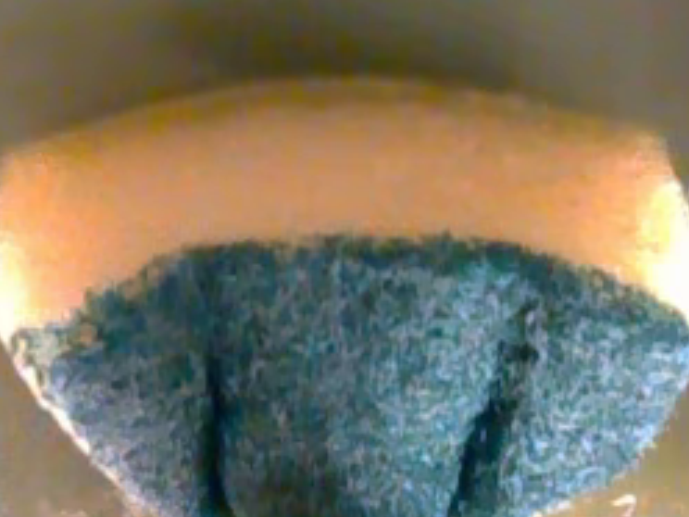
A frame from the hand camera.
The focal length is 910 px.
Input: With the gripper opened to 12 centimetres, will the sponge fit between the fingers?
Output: yes
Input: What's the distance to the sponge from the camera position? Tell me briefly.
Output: About 7.1 centimetres.
